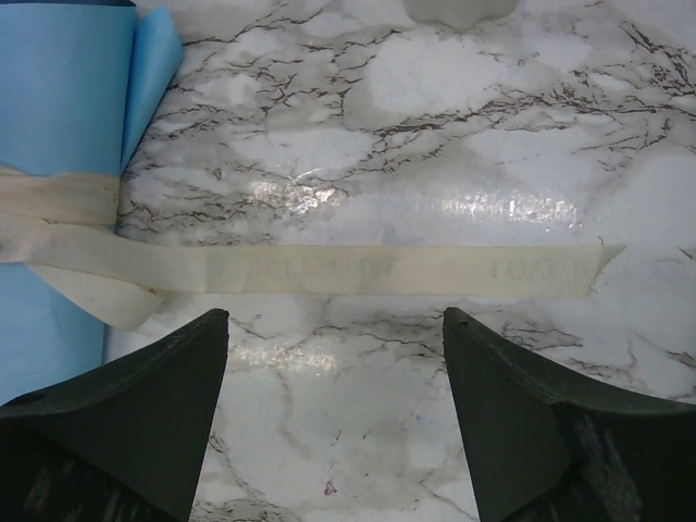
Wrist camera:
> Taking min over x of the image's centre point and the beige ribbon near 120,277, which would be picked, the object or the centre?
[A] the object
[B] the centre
[A] the object
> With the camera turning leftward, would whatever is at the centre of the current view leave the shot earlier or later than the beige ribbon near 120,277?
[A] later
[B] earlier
[B] earlier
